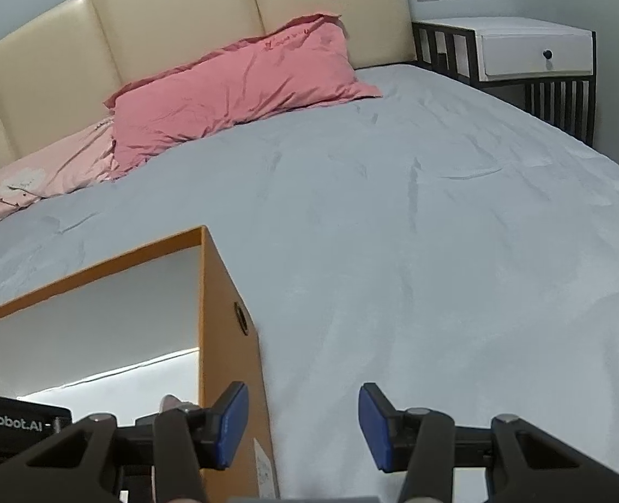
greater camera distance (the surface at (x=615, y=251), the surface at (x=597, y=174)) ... the surface at (x=597, y=174)
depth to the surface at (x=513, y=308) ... 31.9 centimeters
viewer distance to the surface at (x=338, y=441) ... 25.9 centimeters
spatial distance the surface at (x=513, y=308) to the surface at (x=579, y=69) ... 110.5 centimeters
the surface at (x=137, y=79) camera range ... 111.1 centimeters
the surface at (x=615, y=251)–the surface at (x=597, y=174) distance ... 19.3 centimeters
